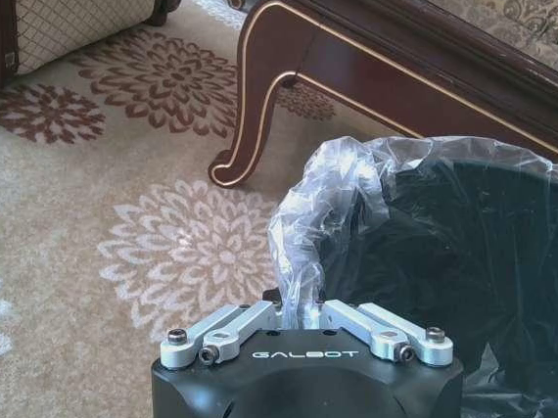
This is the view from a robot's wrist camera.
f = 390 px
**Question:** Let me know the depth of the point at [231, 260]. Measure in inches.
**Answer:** about 29.2 in

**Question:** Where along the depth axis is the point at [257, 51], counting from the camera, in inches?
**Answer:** about 27.1 in

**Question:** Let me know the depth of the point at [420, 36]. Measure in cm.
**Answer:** about 60.9 cm

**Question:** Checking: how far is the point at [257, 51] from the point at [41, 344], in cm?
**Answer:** about 57.2 cm

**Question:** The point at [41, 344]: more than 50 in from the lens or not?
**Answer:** no

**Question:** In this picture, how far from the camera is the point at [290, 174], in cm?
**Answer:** about 103.2 cm

